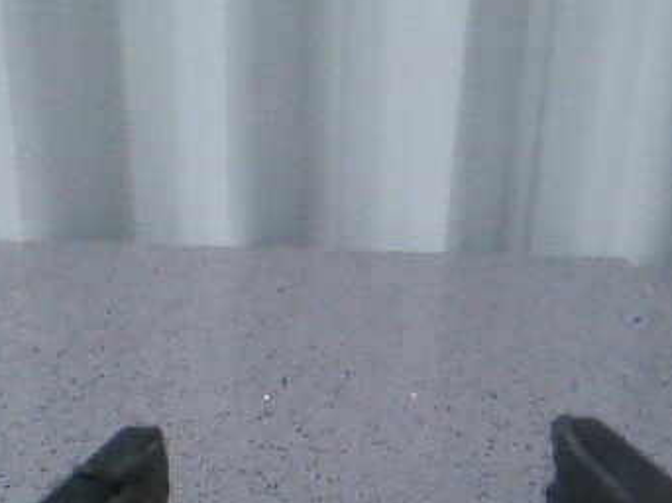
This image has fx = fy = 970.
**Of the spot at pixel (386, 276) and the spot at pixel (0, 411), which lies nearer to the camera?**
The spot at pixel (0, 411)

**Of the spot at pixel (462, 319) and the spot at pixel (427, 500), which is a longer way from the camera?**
The spot at pixel (462, 319)

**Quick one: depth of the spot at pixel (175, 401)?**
482 millimeters

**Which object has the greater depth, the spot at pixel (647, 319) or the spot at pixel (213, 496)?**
The spot at pixel (647, 319)

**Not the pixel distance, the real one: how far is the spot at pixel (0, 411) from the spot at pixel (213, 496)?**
124 millimeters

